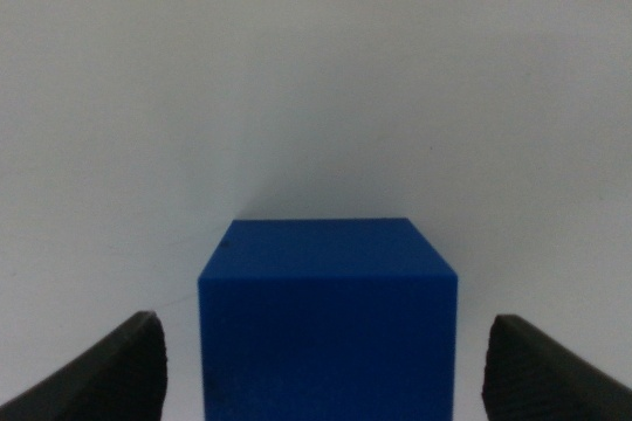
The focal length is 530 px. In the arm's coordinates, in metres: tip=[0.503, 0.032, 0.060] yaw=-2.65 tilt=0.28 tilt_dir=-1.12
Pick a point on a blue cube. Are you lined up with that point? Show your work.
Blue cube: at (328, 328)
Where the gripper would land: (323, 356)
Error right in the picture: about 0.001 m
Error up in the picture: about 0.010 m
Picture right, in the arm's axes = (cos(yaw), sin(yaw)) = (cos(-2.65), sin(-2.65)) = (-0.882, -0.472)
Picture up, in the arm's axes = (-sin(yaw), cos(yaw)) = (0.472, -0.882)
Move = error right * picture right + error up * picture up = 0.001 * (-0.882, -0.472) + 0.010 * (0.472, -0.882) = (0.004, -0.009) m
Goal = tip + move = (0.503, 0.032) + (0.004, -0.009) = (0.507, 0.023) m
Length of the move = sqrt(0.004^2 + (-0.009)^2) = 0.010 m
Lined up (within 0.02 m)? 0.010 < 0.02, so yes
